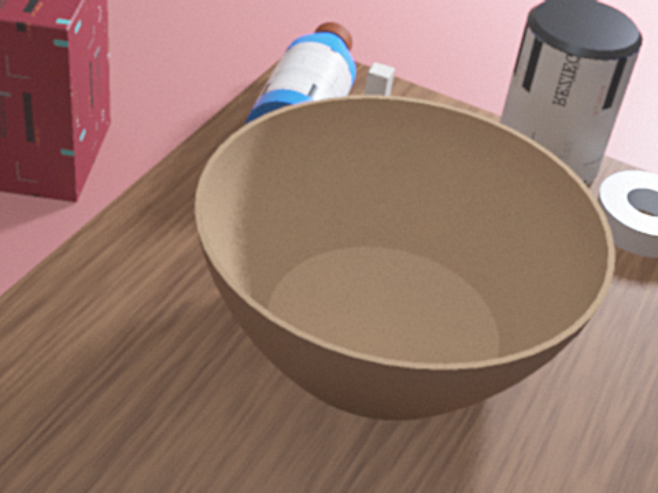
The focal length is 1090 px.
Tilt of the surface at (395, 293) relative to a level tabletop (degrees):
0
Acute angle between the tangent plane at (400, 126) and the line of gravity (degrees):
17
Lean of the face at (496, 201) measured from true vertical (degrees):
27
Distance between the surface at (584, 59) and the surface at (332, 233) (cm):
19
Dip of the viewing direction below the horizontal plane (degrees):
41
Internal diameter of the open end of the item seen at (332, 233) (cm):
21
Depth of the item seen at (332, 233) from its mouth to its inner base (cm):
8
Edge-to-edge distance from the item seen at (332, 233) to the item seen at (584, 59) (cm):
7
